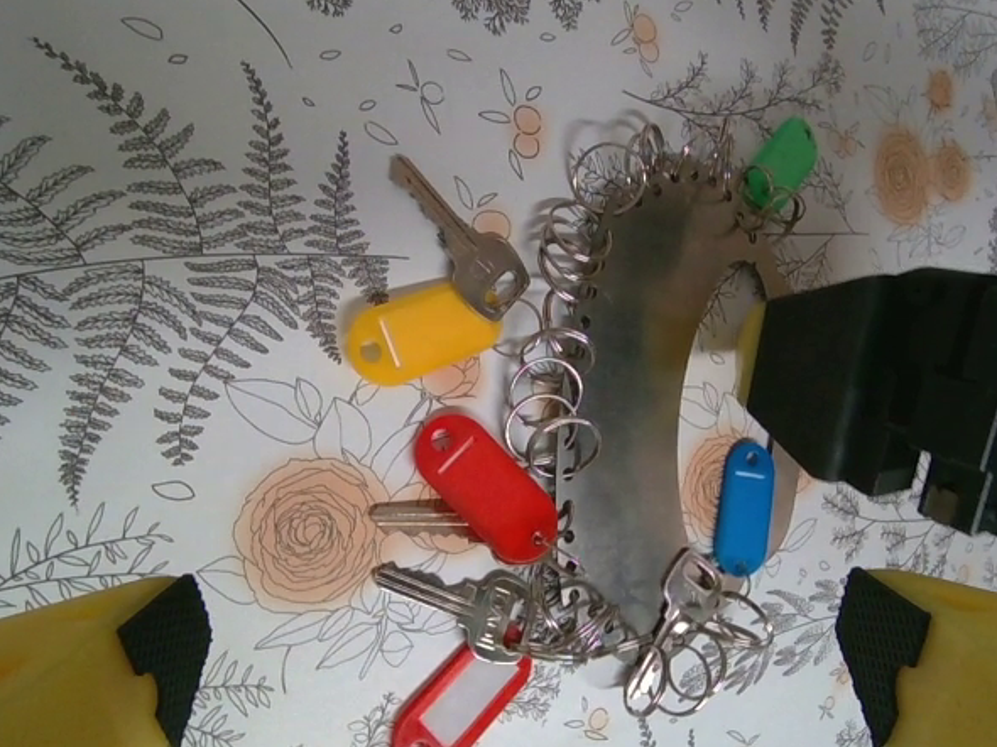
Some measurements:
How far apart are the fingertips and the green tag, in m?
~0.221 m.
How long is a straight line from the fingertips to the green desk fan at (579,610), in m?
I can't tell, because I don't see any green desk fan.
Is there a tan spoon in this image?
No.
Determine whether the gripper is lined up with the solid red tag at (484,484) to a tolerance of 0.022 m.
No.
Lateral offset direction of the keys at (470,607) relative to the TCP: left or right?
Left.
